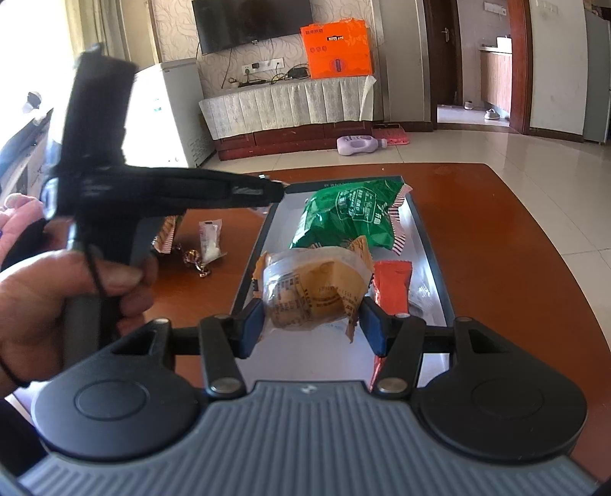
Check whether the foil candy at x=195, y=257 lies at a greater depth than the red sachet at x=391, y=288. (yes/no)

yes

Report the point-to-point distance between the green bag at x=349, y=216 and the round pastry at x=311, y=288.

6.0 inches

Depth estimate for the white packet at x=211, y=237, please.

14.1 inches

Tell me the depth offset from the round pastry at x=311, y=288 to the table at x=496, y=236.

7.1 inches

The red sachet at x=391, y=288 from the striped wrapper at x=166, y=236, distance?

10.8 inches

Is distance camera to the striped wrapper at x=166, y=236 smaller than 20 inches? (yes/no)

yes

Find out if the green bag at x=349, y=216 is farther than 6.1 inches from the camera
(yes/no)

yes

